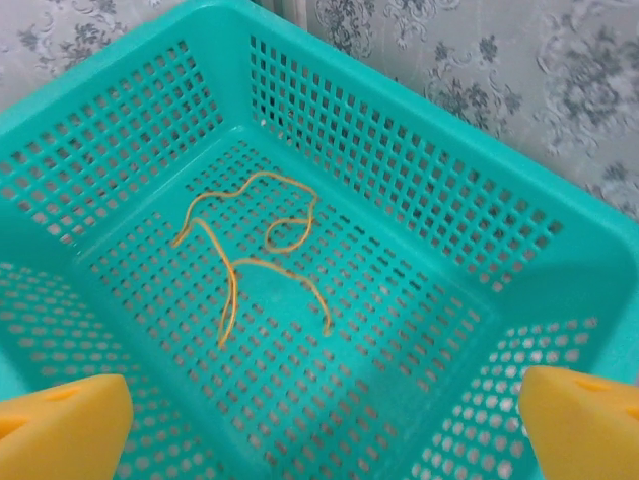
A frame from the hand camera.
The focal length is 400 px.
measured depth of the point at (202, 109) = 34 centimeters
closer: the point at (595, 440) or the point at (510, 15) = The point at (595, 440)
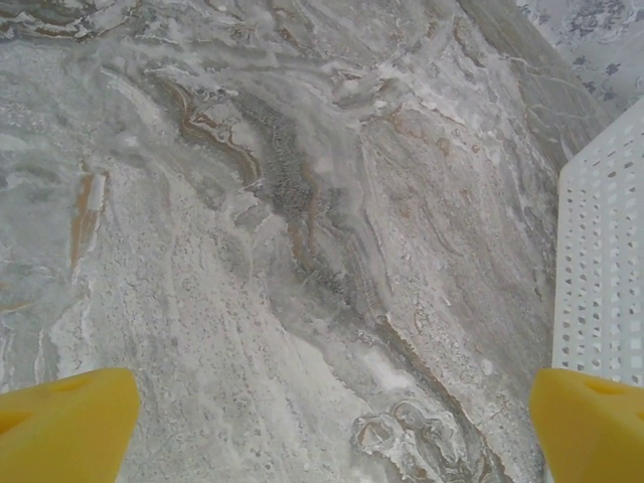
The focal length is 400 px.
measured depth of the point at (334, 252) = 25 centimeters
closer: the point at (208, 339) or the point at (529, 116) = The point at (208, 339)
